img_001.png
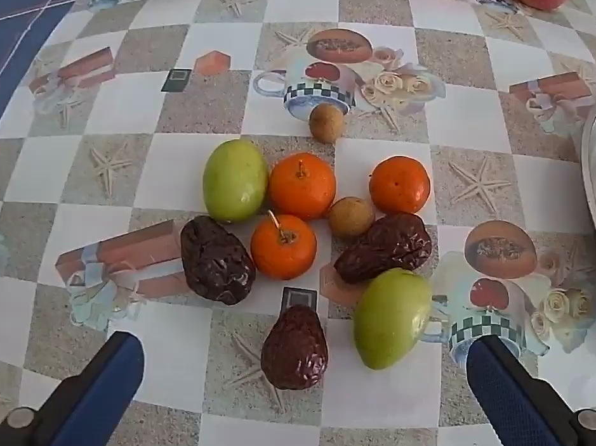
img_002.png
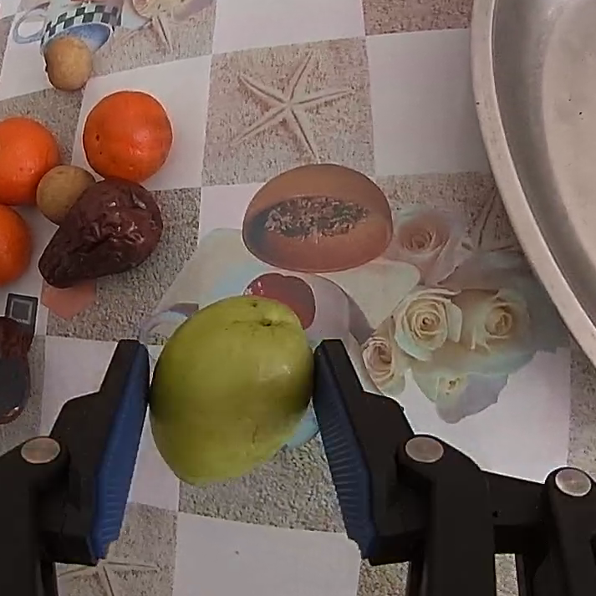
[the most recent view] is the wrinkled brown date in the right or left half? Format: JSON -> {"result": "left"}
